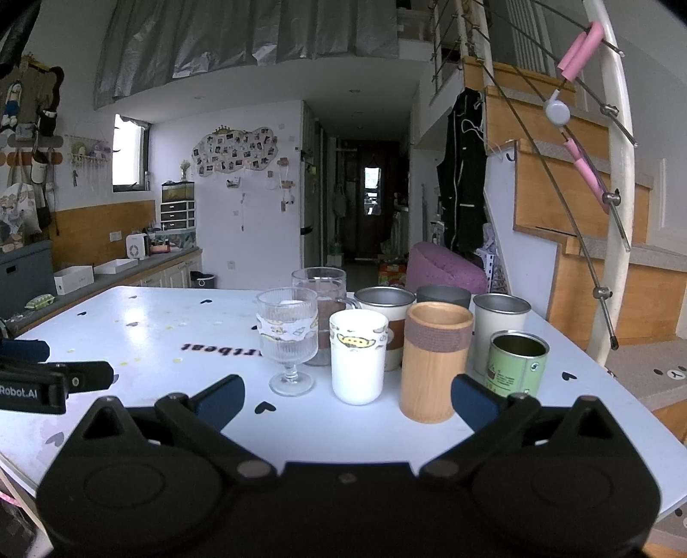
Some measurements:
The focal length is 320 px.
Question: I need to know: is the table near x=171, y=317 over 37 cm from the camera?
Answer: Yes.

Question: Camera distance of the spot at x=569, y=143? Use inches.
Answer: 18.1 in.

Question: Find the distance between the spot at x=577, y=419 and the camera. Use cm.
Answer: 6.1 cm.

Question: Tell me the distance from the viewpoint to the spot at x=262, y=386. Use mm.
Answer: 387 mm.

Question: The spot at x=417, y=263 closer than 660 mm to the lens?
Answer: No.

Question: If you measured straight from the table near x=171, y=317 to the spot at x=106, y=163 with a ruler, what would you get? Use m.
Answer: 2.596 m.

